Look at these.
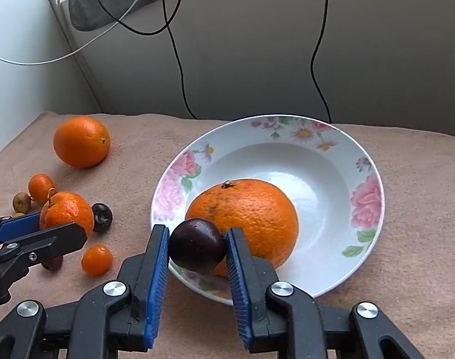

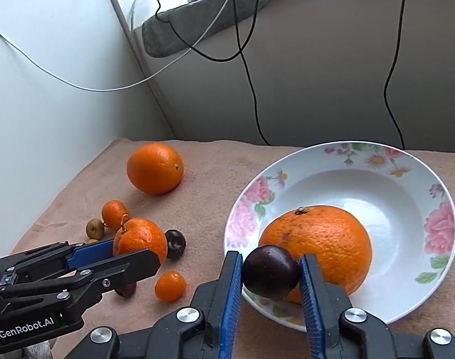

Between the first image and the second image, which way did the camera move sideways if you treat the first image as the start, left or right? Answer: left
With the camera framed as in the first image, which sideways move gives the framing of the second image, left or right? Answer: left
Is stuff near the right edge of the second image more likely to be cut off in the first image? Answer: no
